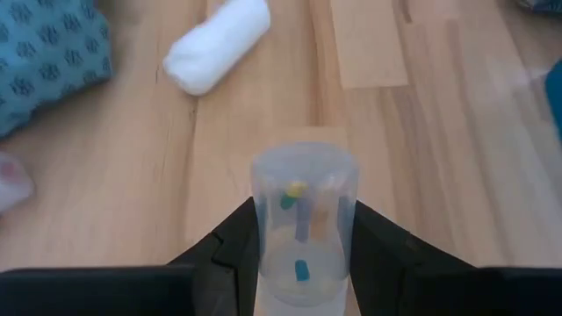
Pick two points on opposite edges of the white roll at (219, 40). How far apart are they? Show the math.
Real size: about 2.9 cm
Edges: (203, 24), (238, 59)
Size in pixels = sqrt((238 - 203)^2 + (59 - 24)^2) = 49 px
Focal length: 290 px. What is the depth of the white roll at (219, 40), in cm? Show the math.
Distance = focal length * real size / size in pixels = 290 * 2.9 / 49 = 17.2 cm
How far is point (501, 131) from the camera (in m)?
0.158
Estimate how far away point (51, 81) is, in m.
0.159
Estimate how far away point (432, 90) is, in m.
0.171
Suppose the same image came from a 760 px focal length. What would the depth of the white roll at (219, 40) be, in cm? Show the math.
Distance = focal length * real size / size in pixels = 760 * 2.9 / 49 = 45.0 cm
